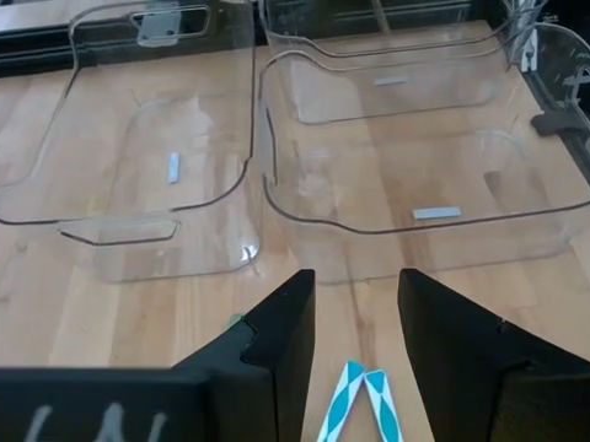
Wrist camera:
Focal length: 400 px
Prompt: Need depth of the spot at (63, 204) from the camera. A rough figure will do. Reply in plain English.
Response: The camera is 397mm from the spot at (63, 204).

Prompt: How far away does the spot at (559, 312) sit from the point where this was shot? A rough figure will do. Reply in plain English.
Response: Maybe 283mm.

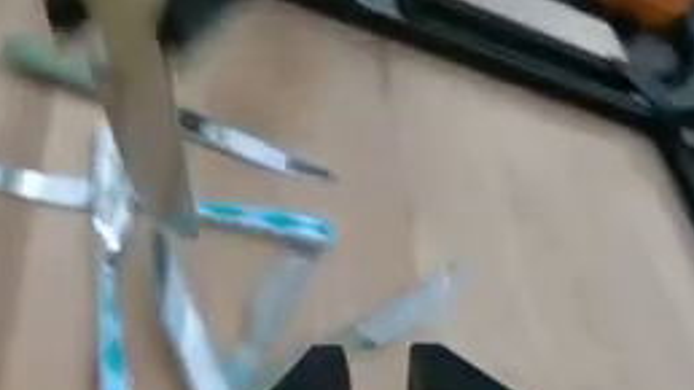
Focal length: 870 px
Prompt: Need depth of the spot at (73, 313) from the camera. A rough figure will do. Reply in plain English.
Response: The camera is 407mm from the spot at (73, 313).

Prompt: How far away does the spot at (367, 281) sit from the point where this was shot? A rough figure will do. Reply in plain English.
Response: Maybe 518mm.

